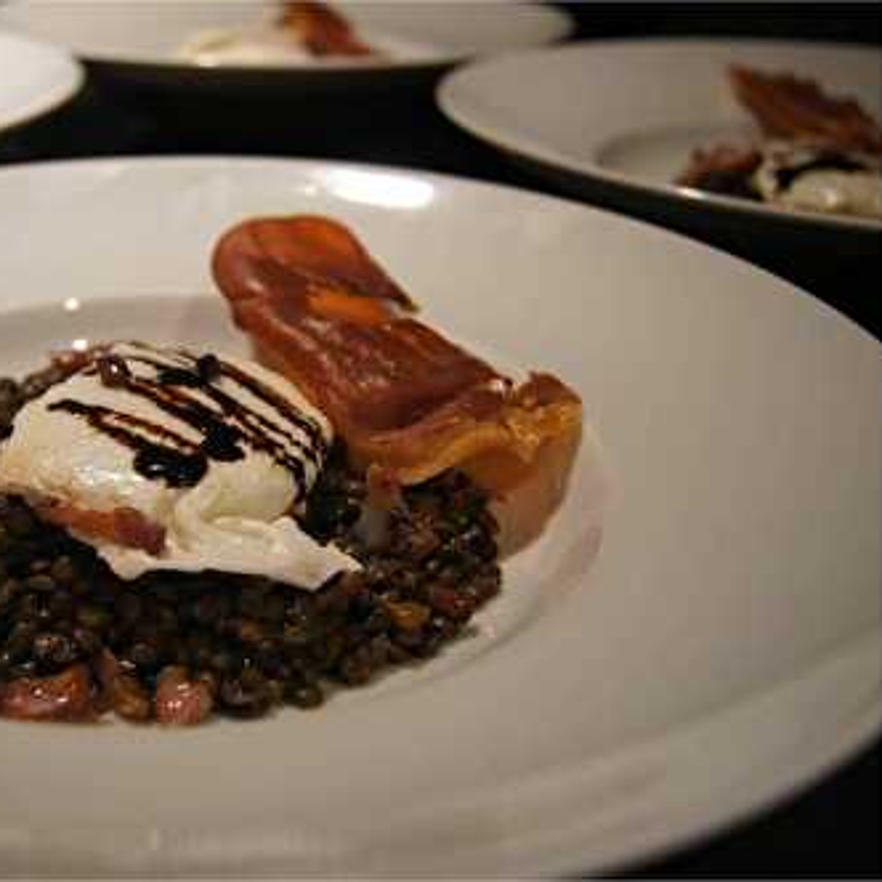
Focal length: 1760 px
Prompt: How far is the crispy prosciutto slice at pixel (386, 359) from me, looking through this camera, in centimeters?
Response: 39.3 cm

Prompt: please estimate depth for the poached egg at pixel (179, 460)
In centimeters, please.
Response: 35.7 cm

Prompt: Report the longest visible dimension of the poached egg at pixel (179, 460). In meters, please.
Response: 0.076 m

